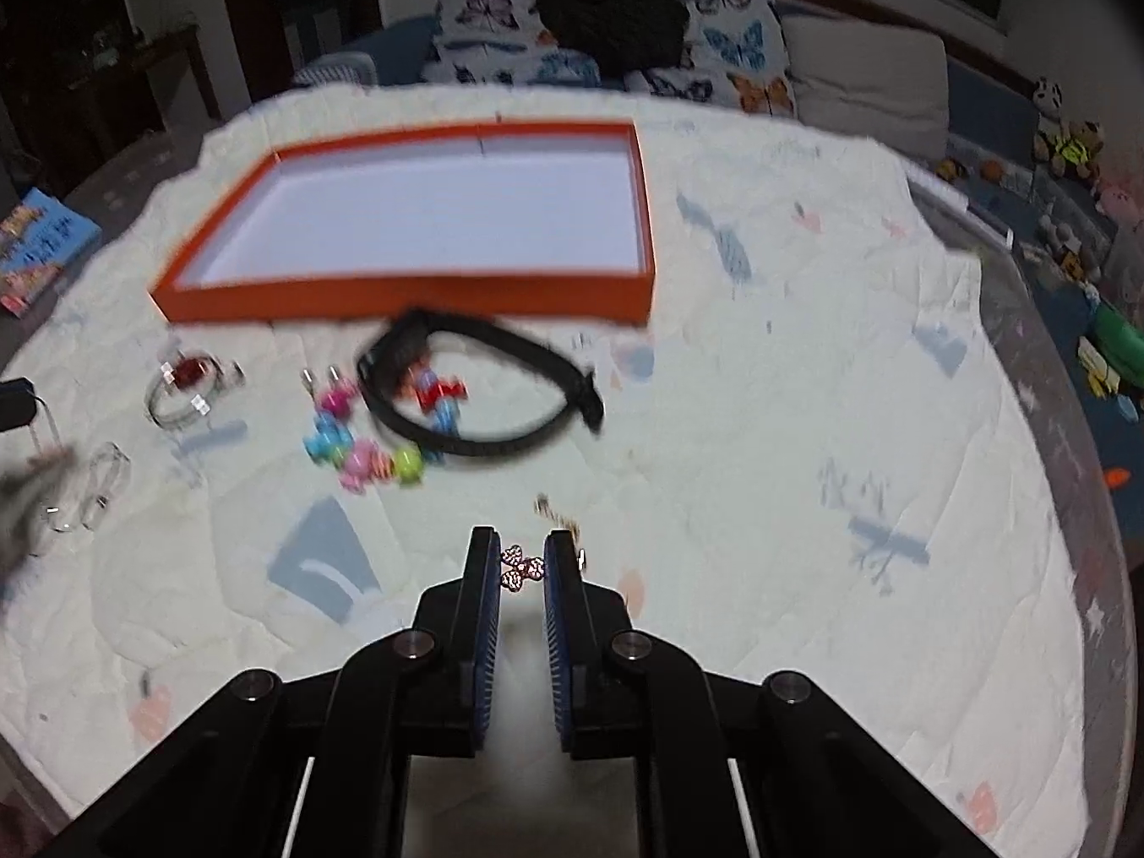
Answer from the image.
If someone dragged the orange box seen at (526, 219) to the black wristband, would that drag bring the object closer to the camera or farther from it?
Closer.

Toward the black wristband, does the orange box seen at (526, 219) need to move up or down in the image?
Down.

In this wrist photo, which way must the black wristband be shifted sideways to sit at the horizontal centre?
Right.

